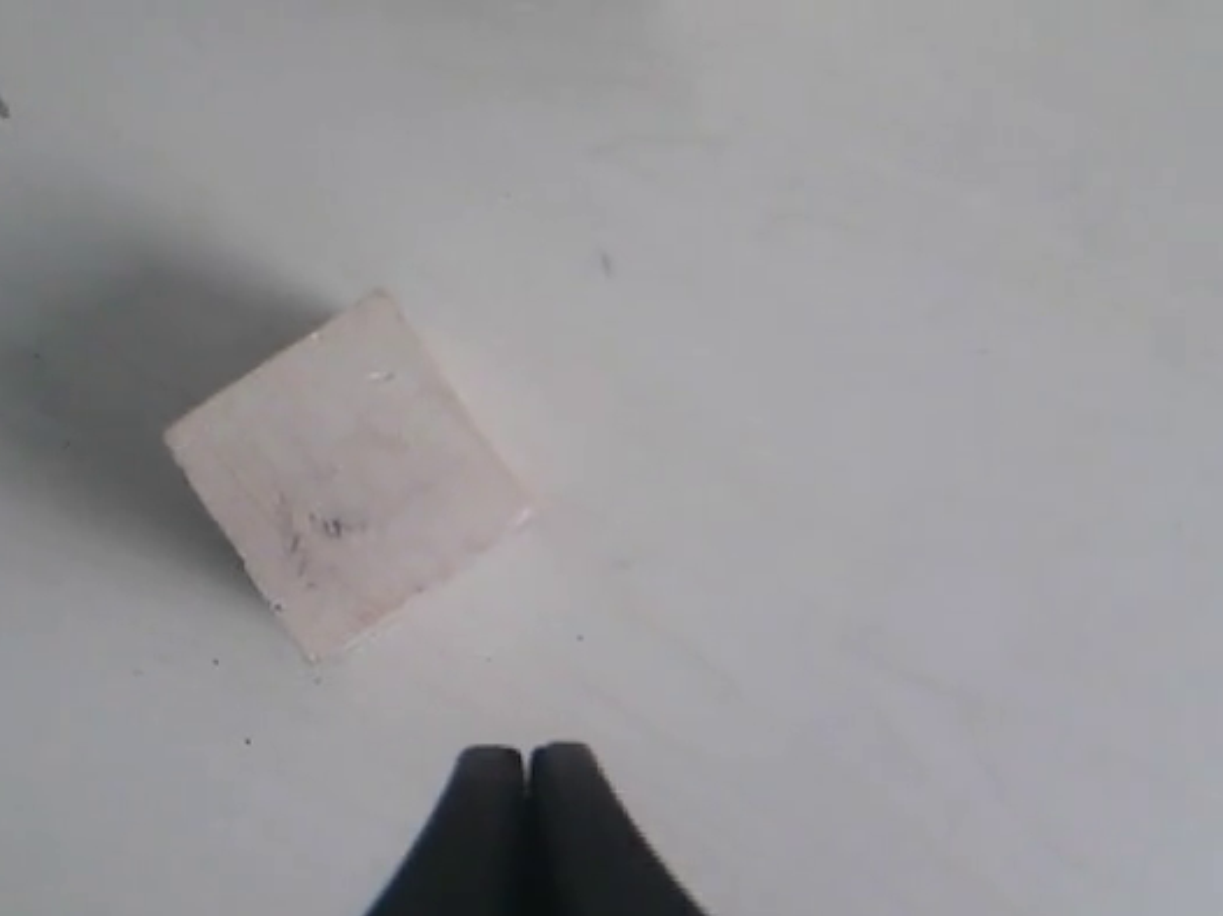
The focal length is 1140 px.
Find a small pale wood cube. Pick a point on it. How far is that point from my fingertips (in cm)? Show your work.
Where the fingertips would meet: pixel (528, 833), depth ~ 12.0 cm
Small pale wood cube: pixel (354, 487), depth ~ 16.2 cm
Ahead = object depth - fingertip depth = 16.2 - 12.0 = 4.2 cm
Right of the fingertips ~ -2.4 cm
Down from the fingertips ~ -3.7 cm
Straight-line distance = sqrt(ahead**2 + right**2 + down**2) = sqrt(4.2**2 + (-2.4)**2 + (-3.7)**2) = 6.1 cm
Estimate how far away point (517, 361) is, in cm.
20.3
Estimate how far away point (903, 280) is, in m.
0.203
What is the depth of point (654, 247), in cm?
20.4
